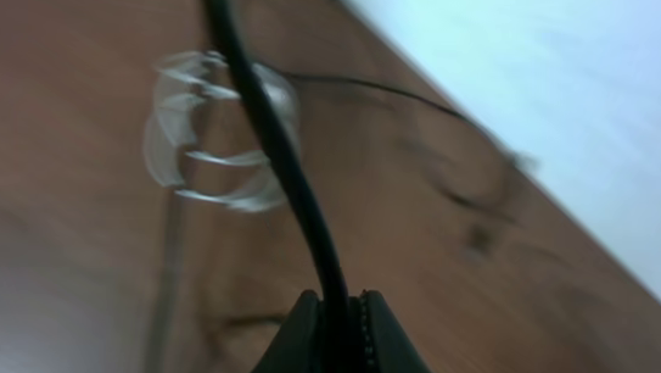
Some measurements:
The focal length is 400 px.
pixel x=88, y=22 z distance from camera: 32.5 cm.
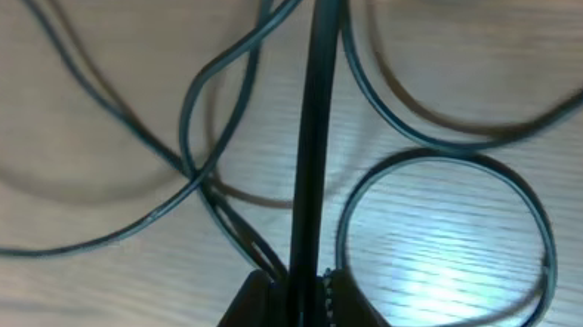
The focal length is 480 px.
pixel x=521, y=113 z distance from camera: 20.1 cm.
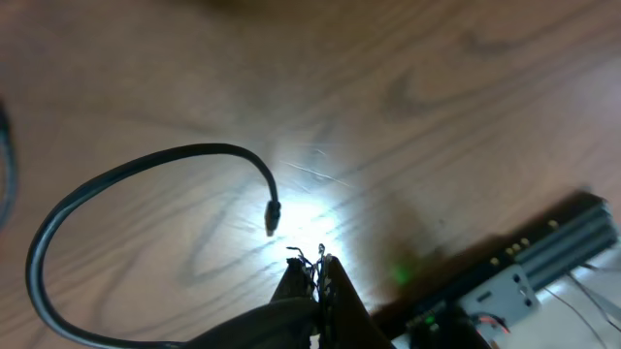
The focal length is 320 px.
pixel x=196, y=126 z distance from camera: 24.4 cm.
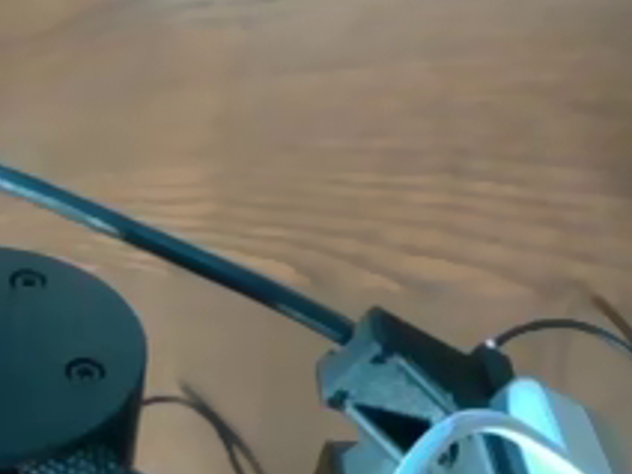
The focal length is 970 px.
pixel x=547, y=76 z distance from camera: 52.7 cm.
